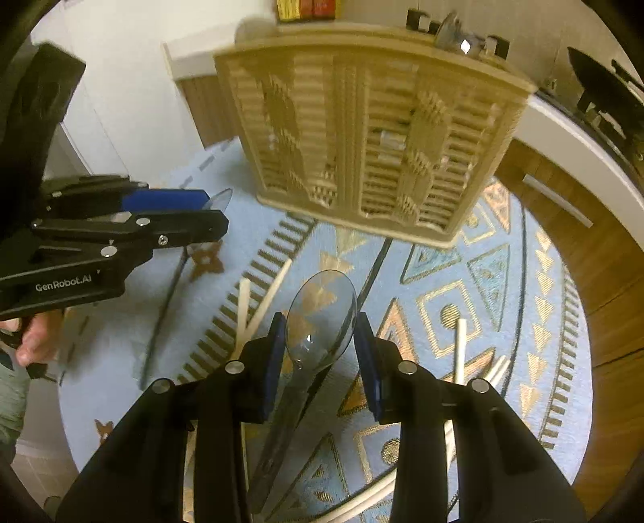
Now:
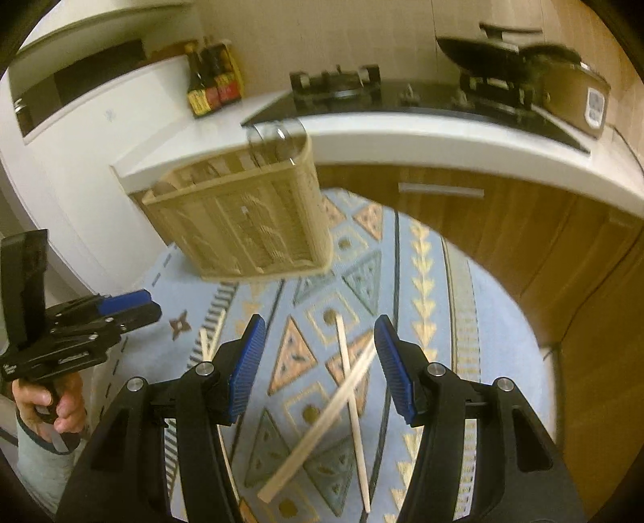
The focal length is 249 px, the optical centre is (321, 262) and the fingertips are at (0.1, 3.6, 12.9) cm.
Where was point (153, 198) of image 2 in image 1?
[232, 46]
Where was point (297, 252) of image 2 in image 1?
[432, 209]
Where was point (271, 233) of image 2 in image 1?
[425, 168]
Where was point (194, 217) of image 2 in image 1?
[301, 96]
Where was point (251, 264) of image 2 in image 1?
[355, 203]
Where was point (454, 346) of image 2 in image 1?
[553, 391]
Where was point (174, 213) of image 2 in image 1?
[263, 80]
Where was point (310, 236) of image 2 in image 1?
[468, 193]
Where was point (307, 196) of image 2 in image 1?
[506, 140]
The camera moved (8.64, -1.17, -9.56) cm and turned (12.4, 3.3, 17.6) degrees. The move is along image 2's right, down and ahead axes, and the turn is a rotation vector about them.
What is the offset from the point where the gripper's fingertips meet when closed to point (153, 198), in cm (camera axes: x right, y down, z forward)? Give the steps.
Match in image 1: (232, 46)
Lens distortion: too large to triangulate
Depth by eye ≈ 20.8 cm
Right of the camera ≈ -17.4 cm
Down from the camera ≈ -6.6 cm
From the fingertips = (right, down, depth) − fingertips = (-17.4, -6.6, 20.8) − (0.1, 3.6, 12.9) = (-17.5, -10.2, 7.9) cm
Is that point where the fingertips would close? no
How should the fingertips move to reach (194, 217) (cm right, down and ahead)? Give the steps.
Match in image 1: (301, 96)
Lens distortion: too large to triangulate
Depth by eye ≈ 22.3 cm
Right of the camera ≈ -12.8 cm
Down from the camera ≈ -4.5 cm
From the fingertips = (right, down, depth) − fingertips = (-12.8, -4.5, 22.3) − (0.1, 3.6, 12.9) = (-12.9, -8.1, 9.4) cm
Is that point where the fingertips would close? no
